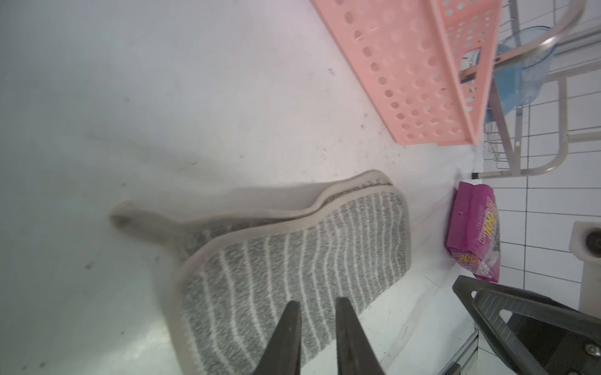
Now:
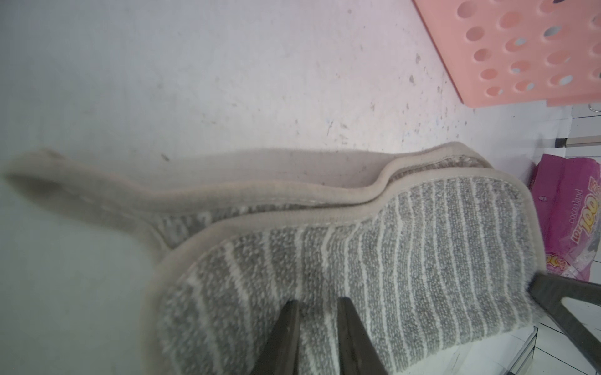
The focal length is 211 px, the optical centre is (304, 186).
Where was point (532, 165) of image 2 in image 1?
[454, 189]
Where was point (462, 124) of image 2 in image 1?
[396, 155]
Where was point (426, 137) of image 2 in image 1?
[372, 161]
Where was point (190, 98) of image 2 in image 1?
[254, 130]
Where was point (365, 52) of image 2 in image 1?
[335, 111]
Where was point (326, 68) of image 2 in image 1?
[315, 119]
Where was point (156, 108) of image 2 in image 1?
[241, 133]
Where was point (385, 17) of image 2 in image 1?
[345, 93]
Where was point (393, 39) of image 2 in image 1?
[350, 105]
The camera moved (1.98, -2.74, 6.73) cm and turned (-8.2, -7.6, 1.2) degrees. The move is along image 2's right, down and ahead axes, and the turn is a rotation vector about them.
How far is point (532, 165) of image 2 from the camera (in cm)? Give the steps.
Same point in image 1: (454, 189)
Lens distortion: small
With the camera's turn undone = (454, 189) rotated by (8.2, 7.6, -1.2) degrees = (502, 153)
Disparity in x = 502 − 532 = -30 px
Pixels from centre = 502 − 304 = 198 px
Depth = (focal length × move right − pixels from centre × move ahead) / disparity = (211 × 1.98 − 198 × 6.73) / (-30) = (417.78 − 1332.54) / (-30) = -914.76 / (-30) = 30.5 cm
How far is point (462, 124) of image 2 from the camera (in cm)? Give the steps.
Same point in image 1: (396, 155)
Lens distortion: small
With the camera's turn undone = (396, 155) rotated by (8.2, 7.6, -1.2) degrees = (434, 117)
Disparity in x = 434 − 462 = -28 px
Pixels from centre = 434 − 304 = 130 px
Depth = (focal length × move right − pixels from centre × move ahead) / disparity = (211 × 1.98 − 130 × 6.73) / (-28) = (417.78 − 874.9) / (-28) = -457.12 / (-28) = 16.3 cm
